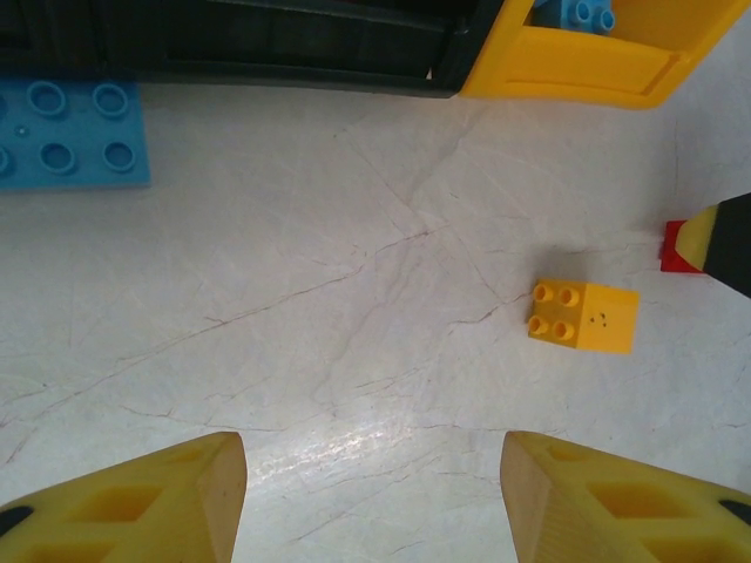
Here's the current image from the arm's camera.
is the yellow lego near (x=580, y=316) on the gripper's right side

yep

Where does the blue lego near (x=68, y=134) sit laterally compared with the fingertips (metres)? Use signs: + is right.

-0.089

Measured only along the gripper's pointing direction, how far away from the fingertips is the yellow lego near (x=580, y=316) (metres)?

0.116

